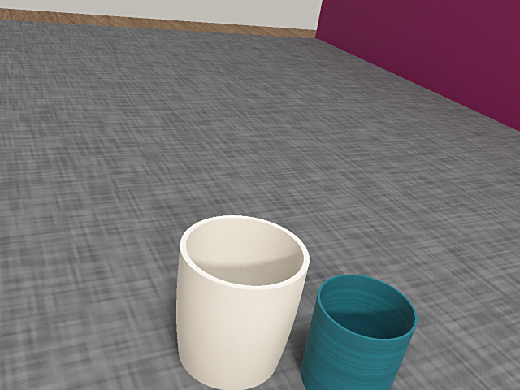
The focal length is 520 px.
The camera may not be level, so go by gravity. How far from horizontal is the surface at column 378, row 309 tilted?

~89°.

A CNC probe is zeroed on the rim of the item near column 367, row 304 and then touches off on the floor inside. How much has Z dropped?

~5.7 centimetres.

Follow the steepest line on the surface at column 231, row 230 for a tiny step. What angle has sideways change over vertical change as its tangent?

~0°.

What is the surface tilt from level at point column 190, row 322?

~87°.

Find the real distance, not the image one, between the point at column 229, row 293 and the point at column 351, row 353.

~8.2 centimetres.

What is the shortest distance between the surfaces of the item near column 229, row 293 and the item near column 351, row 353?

~1.0 centimetres.

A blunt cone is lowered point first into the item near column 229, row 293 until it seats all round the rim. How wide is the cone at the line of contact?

~7.5 centimetres.

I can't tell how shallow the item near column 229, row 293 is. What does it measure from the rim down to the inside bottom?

~8.4 centimetres.

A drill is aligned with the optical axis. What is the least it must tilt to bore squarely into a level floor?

~63°.

